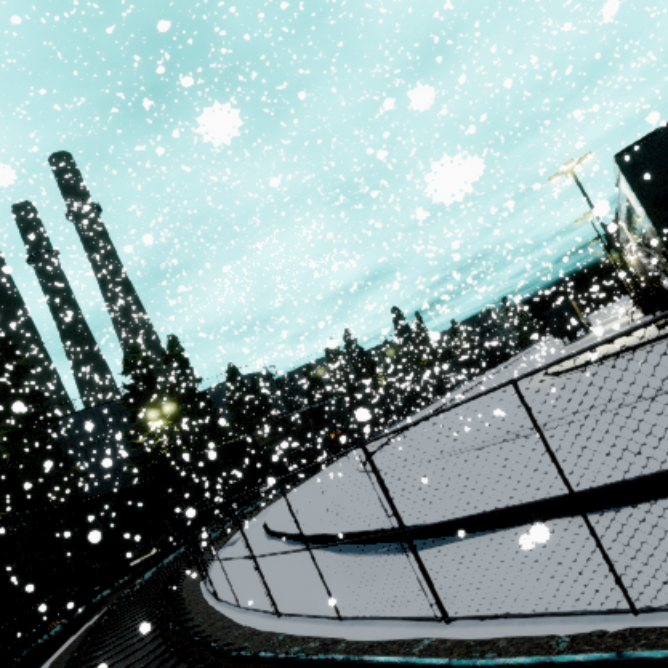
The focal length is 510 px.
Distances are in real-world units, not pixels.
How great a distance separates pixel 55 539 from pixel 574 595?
19764 mm

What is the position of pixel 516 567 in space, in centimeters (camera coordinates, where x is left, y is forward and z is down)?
(-214, 591, 279)

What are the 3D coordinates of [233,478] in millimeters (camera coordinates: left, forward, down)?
(7550, 37322, 10930)

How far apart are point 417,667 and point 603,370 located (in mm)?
19680

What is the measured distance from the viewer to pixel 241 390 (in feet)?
190

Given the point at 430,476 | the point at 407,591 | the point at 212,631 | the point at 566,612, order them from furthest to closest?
the point at 430,476, the point at 212,631, the point at 407,591, the point at 566,612

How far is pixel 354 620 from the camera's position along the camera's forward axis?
21.6ft

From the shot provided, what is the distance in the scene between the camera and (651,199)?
2340 cm

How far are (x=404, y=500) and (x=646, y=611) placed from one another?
836 cm

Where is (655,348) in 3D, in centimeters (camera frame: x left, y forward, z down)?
(-1239, 2005, 69)

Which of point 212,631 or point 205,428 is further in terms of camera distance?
point 205,428

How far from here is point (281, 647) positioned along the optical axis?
6.64 m

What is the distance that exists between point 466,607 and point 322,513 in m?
11.3

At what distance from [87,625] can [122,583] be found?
6547 millimetres

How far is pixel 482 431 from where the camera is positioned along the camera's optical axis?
64.6 feet

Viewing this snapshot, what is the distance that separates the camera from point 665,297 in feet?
116

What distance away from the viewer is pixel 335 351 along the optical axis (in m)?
75.2

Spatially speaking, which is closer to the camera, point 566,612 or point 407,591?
point 566,612

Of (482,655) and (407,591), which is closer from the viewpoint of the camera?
(482,655)

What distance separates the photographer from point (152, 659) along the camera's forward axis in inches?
339

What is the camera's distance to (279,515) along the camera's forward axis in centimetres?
2166

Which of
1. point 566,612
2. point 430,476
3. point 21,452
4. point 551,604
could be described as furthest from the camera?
point 21,452

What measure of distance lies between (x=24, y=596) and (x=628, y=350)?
80.3 ft
